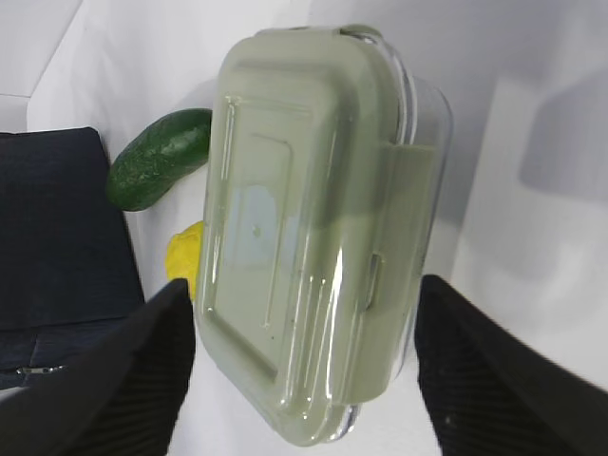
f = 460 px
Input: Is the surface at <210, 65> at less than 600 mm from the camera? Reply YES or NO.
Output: YES.
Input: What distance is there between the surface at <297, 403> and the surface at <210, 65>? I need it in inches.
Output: 9.3 in.
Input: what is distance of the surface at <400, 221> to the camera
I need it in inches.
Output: 5.4 in.
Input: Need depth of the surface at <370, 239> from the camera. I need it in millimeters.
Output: 133 mm.
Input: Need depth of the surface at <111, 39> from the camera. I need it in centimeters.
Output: 48.1 cm.
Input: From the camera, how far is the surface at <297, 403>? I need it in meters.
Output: 0.155 m.
